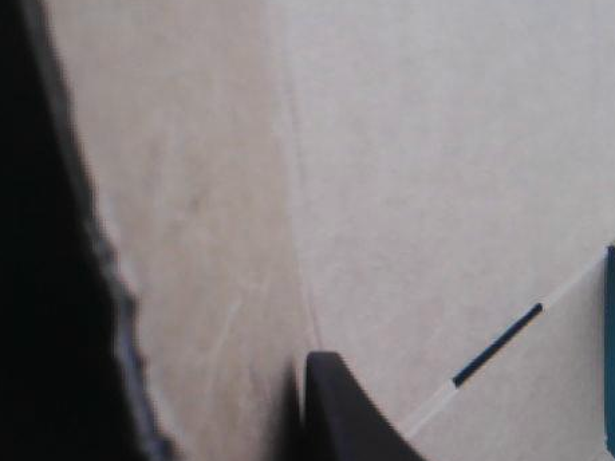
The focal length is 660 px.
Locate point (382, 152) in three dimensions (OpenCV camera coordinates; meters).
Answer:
(0.020, -0.021, 0.178)

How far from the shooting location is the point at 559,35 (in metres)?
0.241

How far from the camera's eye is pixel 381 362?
0.617ft

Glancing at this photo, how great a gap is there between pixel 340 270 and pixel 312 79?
0.049 metres

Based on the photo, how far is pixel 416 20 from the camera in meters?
0.181

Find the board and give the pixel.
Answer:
[446, 141]

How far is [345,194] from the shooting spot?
0.555 ft

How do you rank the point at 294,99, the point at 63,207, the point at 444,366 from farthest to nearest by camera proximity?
the point at 444,366, the point at 294,99, the point at 63,207

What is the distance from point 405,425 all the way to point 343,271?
58 millimetres

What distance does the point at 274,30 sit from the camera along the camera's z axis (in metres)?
0.147

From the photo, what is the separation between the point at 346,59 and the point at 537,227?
118mm

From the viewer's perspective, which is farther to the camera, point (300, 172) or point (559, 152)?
point (559, 152)

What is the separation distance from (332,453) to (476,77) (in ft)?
0.494

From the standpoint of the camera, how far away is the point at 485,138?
0.702ft

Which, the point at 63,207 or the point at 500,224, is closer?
the point at 63,207

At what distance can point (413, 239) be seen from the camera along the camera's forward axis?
0.631ft

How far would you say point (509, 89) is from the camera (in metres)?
0.221

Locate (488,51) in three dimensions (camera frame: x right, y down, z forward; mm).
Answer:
(55, -55, 209)
